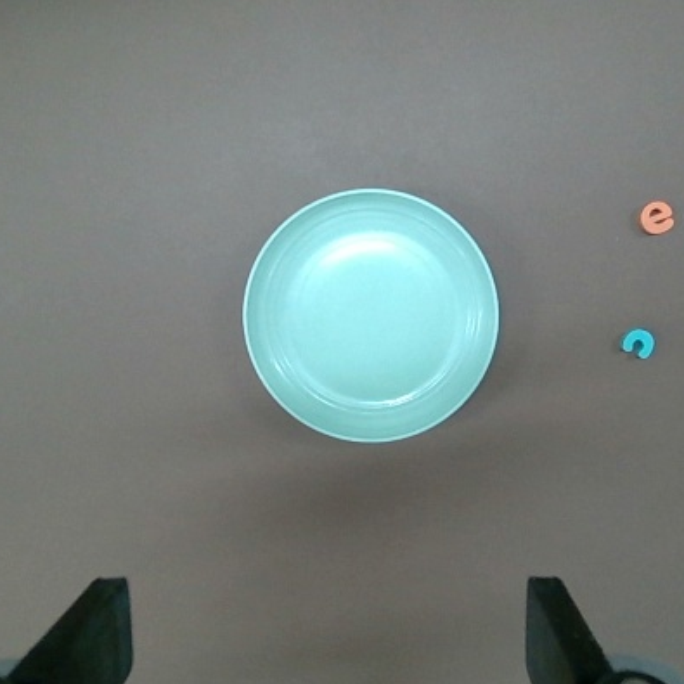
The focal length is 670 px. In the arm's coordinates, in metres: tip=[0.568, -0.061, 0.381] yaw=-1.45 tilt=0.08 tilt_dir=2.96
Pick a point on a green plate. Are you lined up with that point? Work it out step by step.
Green plate: at (369, 296)
Where the gripper would land: (370, 340)
Error right in the image ≈ 0.000 m
Error up in the image ≈ 0.034 m
Image right, in the arm's axes = (cos(yaw), sin(yaw)) = (cos(-1.45), sin(-1.45)) = (0.121, -0.993)
Image up, in the arm's axes = (-sin(yaw), cos(yaw)) = (0.993, 0.121)
Move = error right × image right + error up × image up = 0.000 × (0.121, -0.993) + 0.034 × (0.993, 0.121) = (0.034, 0.004) m
Target = tip + move = (0.568, -0.061) + (0.034, 0.004) = (0.602, -0.057) m
Distance to move = √(0.034² + 0.004²) = 0.034 m
Lined up (within 0.02 m)? 0.034 ≥ 0.02, so no
